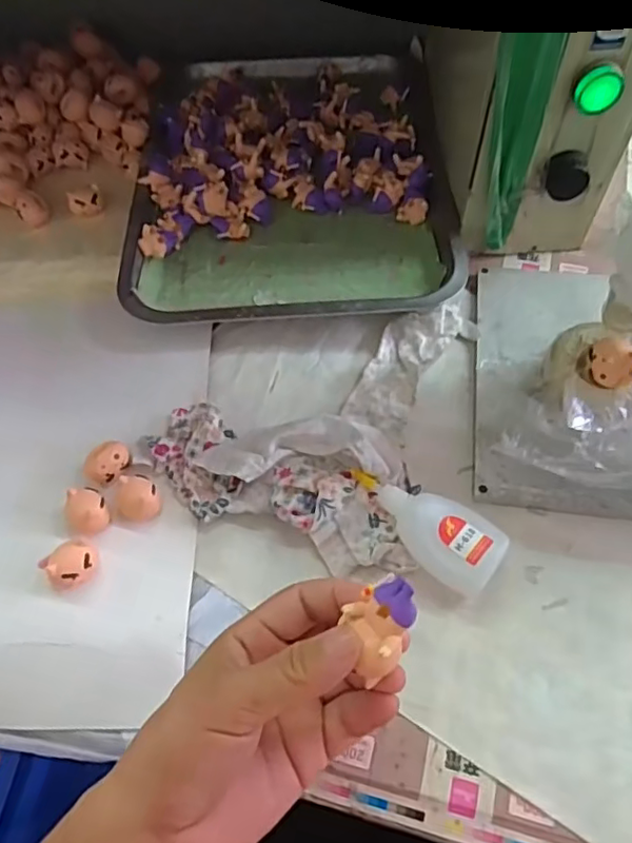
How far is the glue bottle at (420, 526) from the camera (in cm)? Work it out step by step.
Opposite edges: (351, 471), (495, 571)
Physical size ≈ 10.8 cm
Size in the image = sqrt((495 - 351)^2 + (571 - 471)^2) = 175 px
Focal length ≈ 610 px
Depth = focal length * physical size / size in the image = 610 * 10.8 / 175 = 37.6 cm
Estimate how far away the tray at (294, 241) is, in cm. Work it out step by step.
Opposite edges: (121, 256), (467, 256)
Physical size ≈ 30.1 cm
Size in the image = 467 - 121 = 346 px
Depth = focal length * physical size / size in the image = 610 * 30.1 / 346 = 53.1 cm
